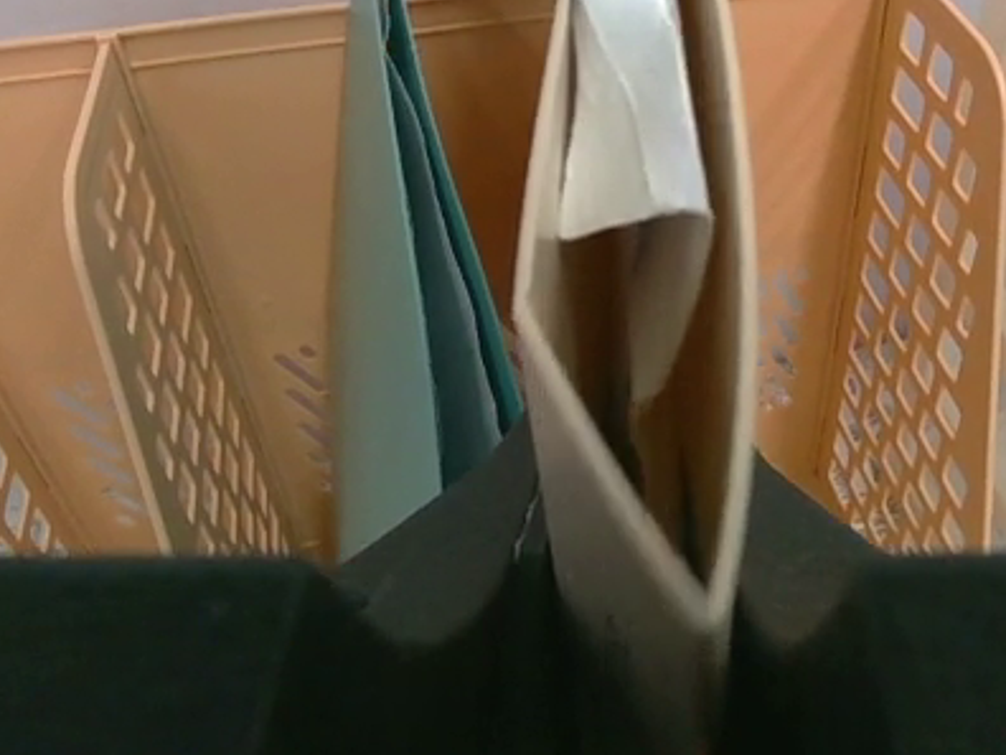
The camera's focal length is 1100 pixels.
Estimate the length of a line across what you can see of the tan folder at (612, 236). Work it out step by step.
Actual size ~ 1.7 cm
Opposite edges: (522, 236), (753, 236)
Size in pixels = 753 - 522 = 231 px
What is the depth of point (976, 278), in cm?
32.7
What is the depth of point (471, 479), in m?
0.102
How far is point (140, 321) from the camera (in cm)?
29.6
